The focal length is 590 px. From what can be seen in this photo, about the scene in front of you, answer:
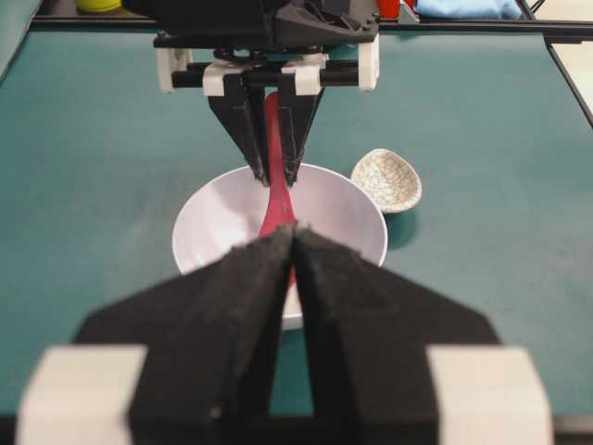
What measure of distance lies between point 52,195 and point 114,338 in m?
0.472

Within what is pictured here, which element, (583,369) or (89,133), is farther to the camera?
(89,133)

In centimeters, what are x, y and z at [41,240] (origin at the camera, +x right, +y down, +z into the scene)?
(-19.1, 1.7, 46.0)

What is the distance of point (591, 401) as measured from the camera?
0.371m

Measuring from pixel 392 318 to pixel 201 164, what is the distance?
47.4cm

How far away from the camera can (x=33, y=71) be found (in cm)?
63.6

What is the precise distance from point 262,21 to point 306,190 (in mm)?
209

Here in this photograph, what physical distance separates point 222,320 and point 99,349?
1.3 cm

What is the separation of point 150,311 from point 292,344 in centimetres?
34.1

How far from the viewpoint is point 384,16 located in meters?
0.722

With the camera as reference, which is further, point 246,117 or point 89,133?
point 89,133

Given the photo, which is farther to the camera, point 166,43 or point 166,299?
point 166,43

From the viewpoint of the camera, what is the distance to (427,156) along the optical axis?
0.538 m

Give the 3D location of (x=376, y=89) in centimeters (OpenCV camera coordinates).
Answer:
(9.4, -13.4, 61.6)

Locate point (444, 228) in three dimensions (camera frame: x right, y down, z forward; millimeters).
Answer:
(128, 8, 477)

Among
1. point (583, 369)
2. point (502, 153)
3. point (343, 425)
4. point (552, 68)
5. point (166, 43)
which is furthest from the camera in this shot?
point (552, 68)

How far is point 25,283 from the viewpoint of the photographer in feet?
1.416

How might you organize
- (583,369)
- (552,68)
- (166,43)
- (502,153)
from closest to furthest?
(166,43), (583,369), (502,153), (552,68)

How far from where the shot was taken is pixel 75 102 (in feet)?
1.954

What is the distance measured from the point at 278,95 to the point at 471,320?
26.8 cm

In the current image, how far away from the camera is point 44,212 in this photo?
483 millimetres

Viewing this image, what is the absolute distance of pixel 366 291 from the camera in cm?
7.4

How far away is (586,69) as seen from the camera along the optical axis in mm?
701
